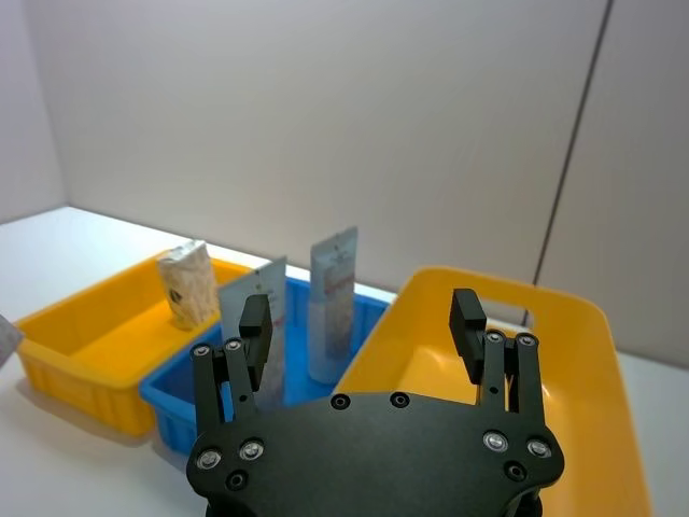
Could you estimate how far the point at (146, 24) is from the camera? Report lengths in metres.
0.675
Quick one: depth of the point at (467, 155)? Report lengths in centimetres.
54.8
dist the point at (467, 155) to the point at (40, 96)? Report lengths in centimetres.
83.9
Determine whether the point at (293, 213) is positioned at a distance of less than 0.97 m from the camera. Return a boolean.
true
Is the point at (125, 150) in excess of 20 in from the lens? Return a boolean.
true
